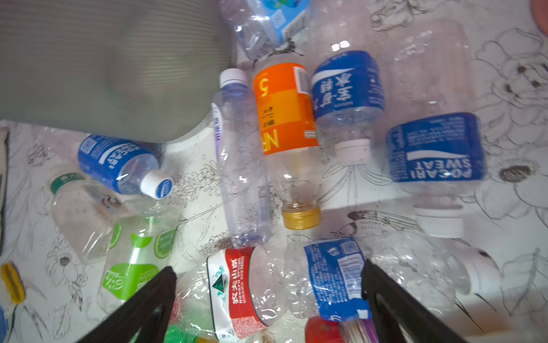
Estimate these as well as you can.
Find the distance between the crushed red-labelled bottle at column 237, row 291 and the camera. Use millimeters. 199 millimeters
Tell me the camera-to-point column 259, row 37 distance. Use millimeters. 221 millimeters
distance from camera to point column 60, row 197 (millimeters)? 263 millimeters
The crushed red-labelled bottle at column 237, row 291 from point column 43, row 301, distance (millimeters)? 394 millimeters
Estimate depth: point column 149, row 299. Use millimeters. 76 millimeters
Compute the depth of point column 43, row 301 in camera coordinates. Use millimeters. 333 millimeters
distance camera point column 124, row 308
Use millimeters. 69 millimeters
